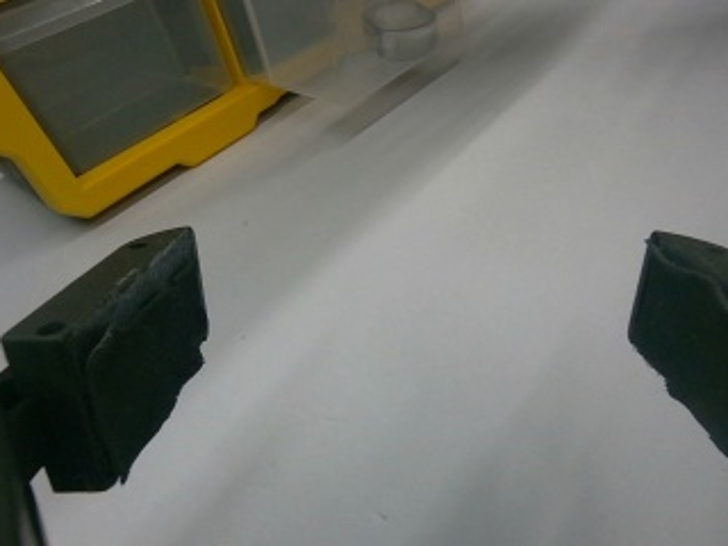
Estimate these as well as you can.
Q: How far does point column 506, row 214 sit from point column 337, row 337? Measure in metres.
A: Approximately 0.09 meters
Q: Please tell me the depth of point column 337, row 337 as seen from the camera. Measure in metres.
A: Approximately 0.18 meters
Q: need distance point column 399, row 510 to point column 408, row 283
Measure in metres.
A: Approximately 0.09 meters
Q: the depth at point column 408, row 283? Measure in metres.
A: Approximately 0.19 meters
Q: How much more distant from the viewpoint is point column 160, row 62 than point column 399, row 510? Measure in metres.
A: Approximately 0.14 meters
